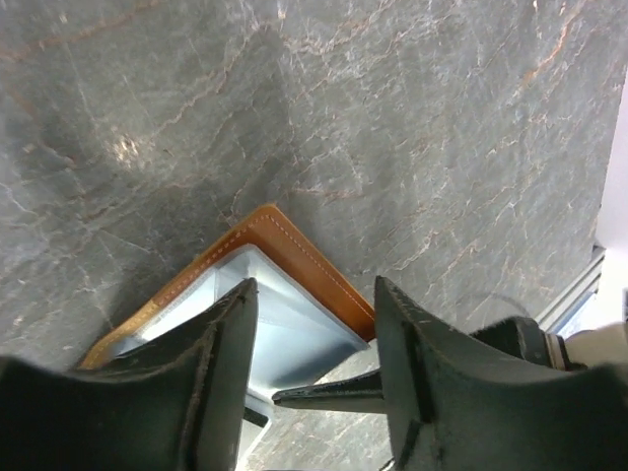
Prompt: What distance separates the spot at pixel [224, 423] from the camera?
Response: 9.6 cm

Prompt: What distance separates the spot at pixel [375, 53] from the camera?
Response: 20.4 cm

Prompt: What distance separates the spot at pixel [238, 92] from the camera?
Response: 16.4 cm

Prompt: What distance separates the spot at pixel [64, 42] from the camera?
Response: 12.4 cm

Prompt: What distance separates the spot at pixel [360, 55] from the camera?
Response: 19.8 cm

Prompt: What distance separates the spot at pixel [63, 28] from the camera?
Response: 12.3 cm

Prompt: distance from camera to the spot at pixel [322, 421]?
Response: 25.7 cm

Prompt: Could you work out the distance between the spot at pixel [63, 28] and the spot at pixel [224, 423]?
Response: 12.6 cm

